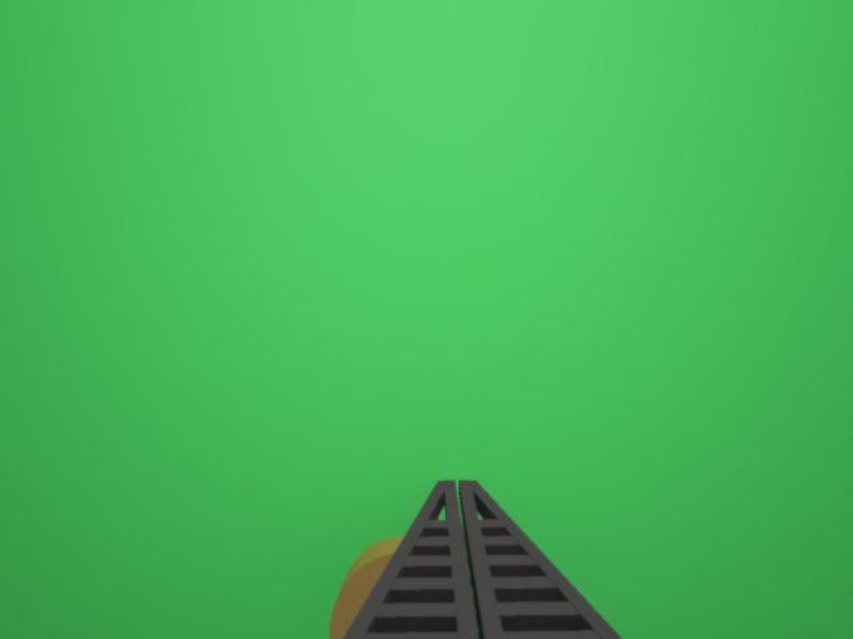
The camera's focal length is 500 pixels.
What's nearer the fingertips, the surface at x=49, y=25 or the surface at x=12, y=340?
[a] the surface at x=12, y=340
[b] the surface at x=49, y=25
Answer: a
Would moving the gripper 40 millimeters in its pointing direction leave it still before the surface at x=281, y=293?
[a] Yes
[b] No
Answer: b
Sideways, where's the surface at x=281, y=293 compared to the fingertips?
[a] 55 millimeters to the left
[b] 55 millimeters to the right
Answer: a
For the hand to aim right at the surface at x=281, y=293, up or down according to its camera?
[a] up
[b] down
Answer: a
